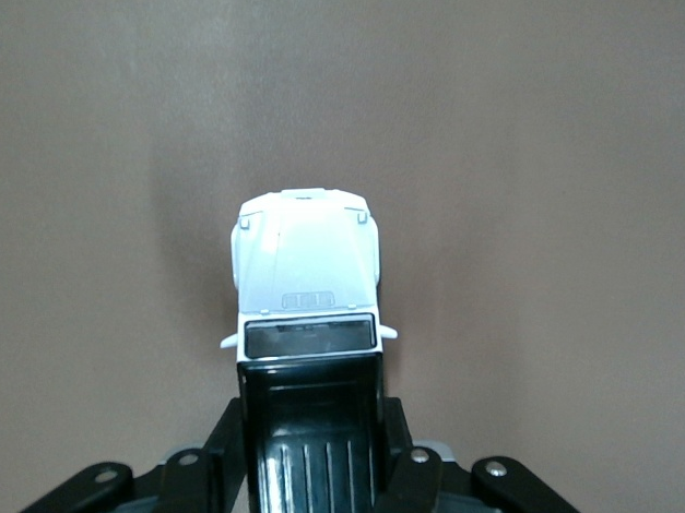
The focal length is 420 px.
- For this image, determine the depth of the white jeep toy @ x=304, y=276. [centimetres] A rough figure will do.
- 14 cm.
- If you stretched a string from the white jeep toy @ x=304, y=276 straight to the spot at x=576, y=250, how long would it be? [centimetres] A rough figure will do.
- 12 cm.
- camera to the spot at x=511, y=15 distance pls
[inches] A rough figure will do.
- 7 in.
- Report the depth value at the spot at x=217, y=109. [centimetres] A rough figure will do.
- 16 cm.
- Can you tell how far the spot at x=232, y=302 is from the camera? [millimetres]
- 170 mm.
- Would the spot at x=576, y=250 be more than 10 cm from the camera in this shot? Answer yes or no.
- Yes.
